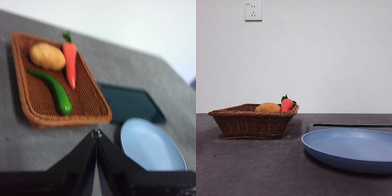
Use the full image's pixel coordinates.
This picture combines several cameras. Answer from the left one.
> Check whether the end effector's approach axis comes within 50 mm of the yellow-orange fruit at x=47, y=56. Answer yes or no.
no
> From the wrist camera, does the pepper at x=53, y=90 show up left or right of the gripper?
left
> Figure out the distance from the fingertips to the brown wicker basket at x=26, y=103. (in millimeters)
226
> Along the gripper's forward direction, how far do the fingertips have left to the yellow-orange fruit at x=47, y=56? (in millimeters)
359
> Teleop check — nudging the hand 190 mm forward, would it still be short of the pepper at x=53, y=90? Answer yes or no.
yes
